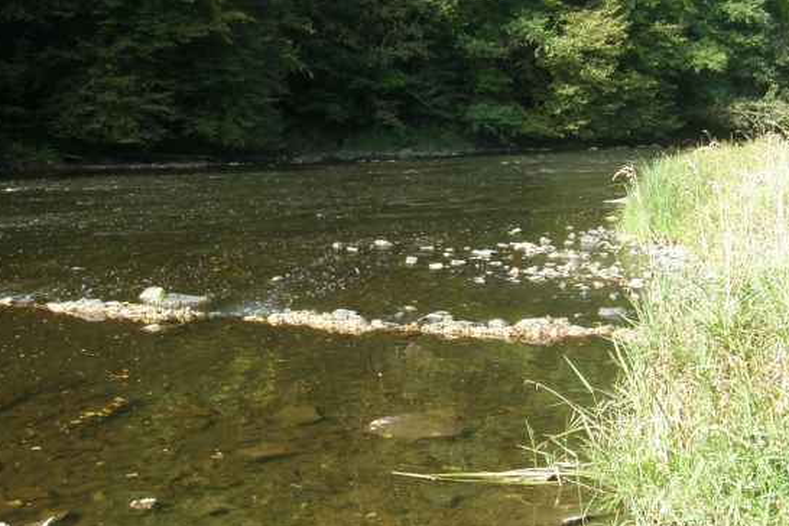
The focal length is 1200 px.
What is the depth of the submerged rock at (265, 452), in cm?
743.0
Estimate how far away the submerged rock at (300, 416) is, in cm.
822.7
